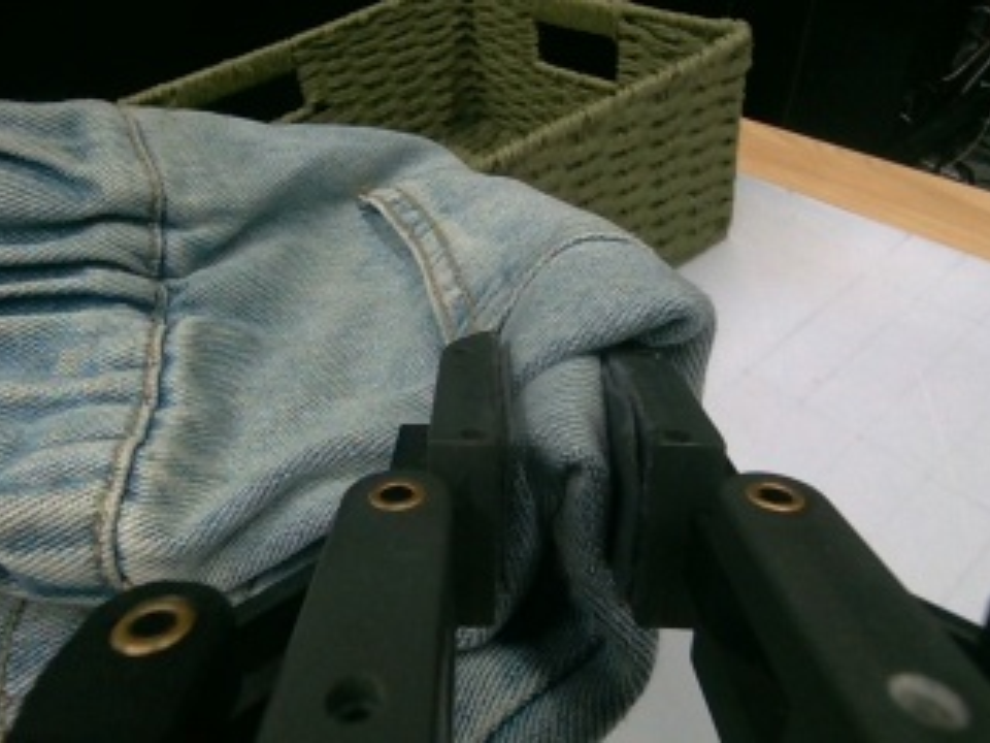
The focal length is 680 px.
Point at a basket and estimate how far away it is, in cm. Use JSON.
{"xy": [536, 78], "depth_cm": 47.6}
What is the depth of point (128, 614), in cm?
5.9
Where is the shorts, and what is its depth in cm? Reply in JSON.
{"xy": [150, 311], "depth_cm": 14.4}
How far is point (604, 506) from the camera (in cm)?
9.0
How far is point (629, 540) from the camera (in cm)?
8.5
